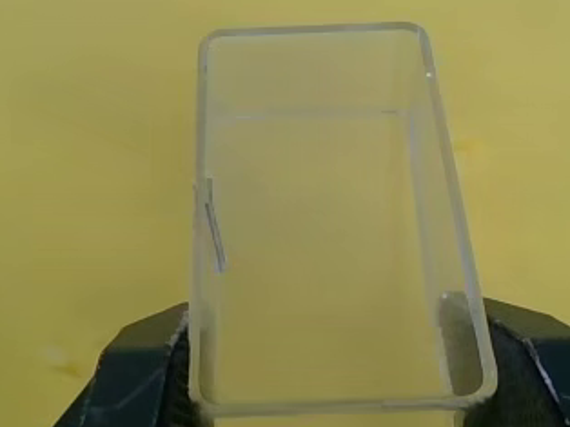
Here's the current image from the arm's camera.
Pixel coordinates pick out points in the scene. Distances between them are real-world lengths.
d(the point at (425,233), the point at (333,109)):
2.8 centimeters.
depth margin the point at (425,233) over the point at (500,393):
3.6 centimeters.
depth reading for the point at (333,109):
12.7 centimeters.
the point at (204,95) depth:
11.4 centimeters.
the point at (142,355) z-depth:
7.5 centimeters.
